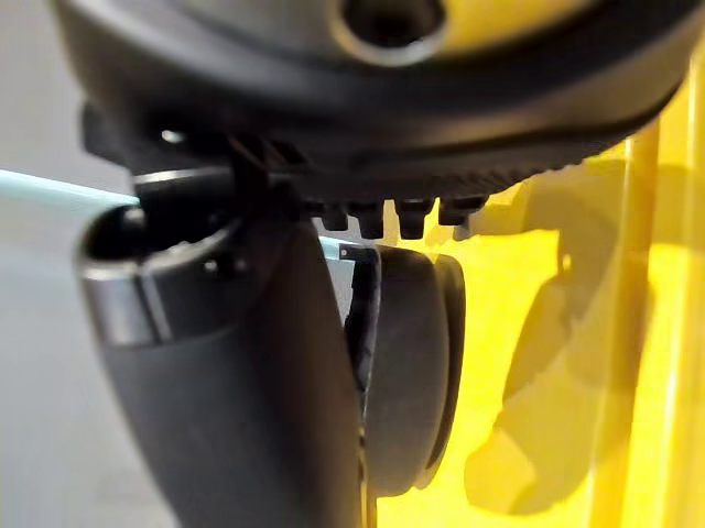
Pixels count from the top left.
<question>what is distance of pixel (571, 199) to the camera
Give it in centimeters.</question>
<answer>7.5 cm</answer>
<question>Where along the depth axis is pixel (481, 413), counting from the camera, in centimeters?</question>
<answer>13.2 cm</answer>
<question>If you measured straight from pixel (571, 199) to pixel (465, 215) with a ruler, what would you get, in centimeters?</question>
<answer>5.1 cm</answer>
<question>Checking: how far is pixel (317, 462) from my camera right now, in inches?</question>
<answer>2.5 in</answer>
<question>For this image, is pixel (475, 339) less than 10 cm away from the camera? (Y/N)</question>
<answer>N</answer>
